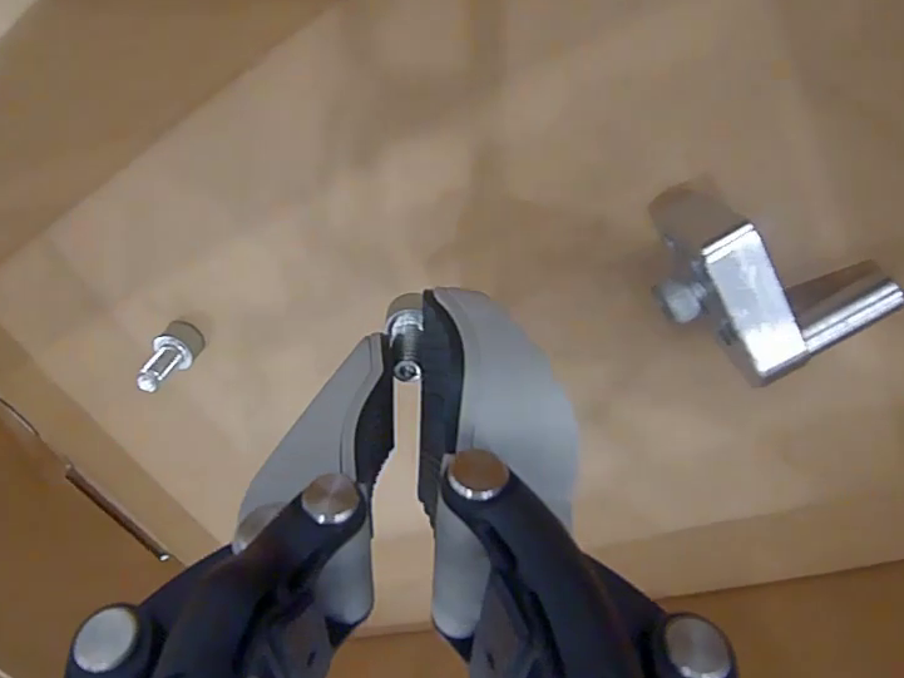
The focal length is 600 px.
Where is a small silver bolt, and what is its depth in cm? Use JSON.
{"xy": [177, 345], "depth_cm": 16.6}
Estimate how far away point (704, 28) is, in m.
0.11
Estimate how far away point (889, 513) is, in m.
0.16
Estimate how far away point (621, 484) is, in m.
0.17
